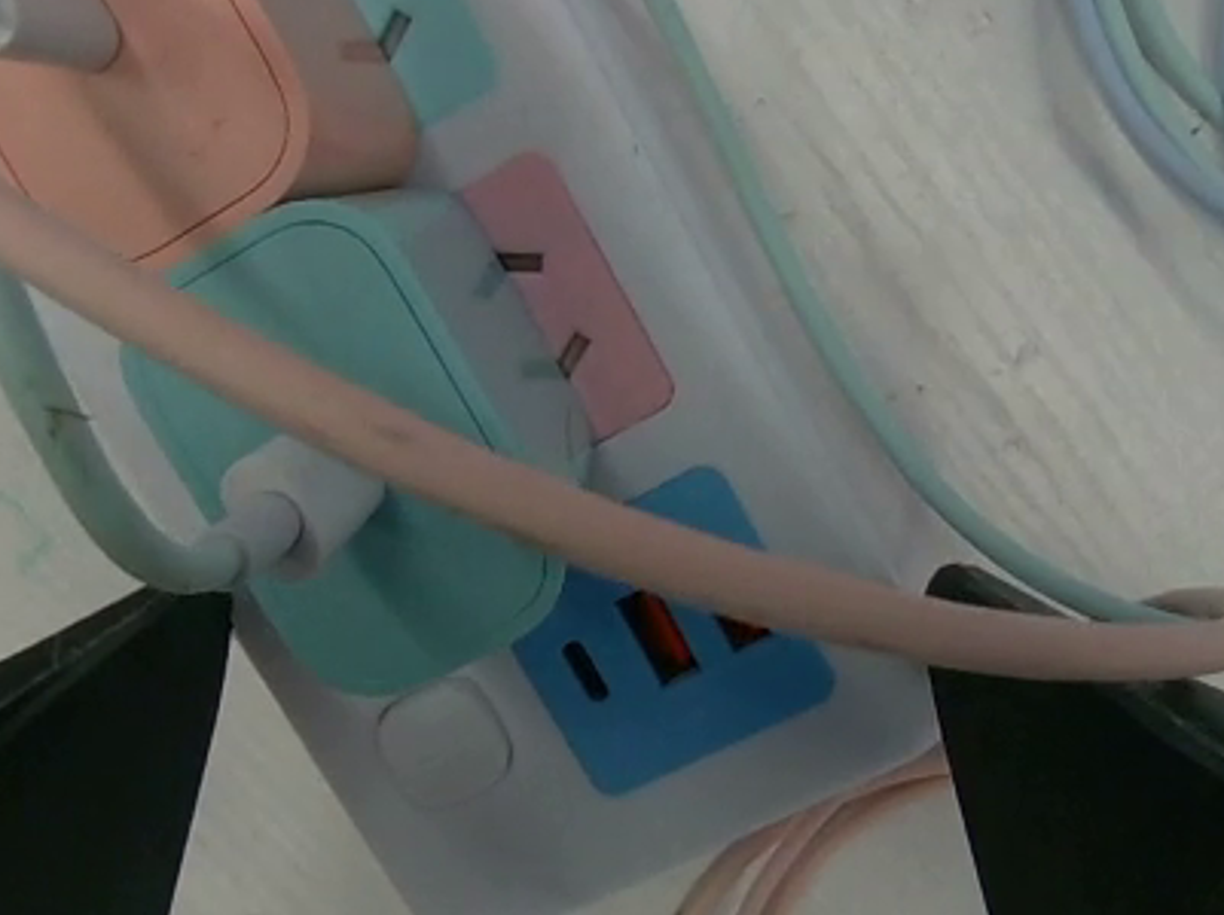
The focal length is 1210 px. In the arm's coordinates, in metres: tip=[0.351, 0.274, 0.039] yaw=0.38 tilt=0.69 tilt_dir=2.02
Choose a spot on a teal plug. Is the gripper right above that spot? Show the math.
Teal plug: at (389, 288)
Where the gripper would land: (575, 596)
Error right in the picture ≈ -0.012 m
Error up in the picture ≈ 0.039 m
Picture right, in the arm's axes = (cos(yaw), sin(yaw)) = (cos(0.38), sin(0.38)) = (0.929, 0.371)
Picture up, in the arm's axes = (-sin(yaw), cos(yaw)) = (-0.371, 0.929)
Move = error right × picture right + error up × picture up = -0.012 × (0.929, 0.371) + 0.039 × (-0.371, 0.929) = (-0.026, 0.032) m
Goal = tip + move = (0.351, 0.274) + (-0.026, 0.032) = (0.325, 0.306) m
Length of the move = √((-0.026)² + 0.032²) = 0.041 m
Lined up (within 0.02 m)? 0.041 ≥ 0.02, so no
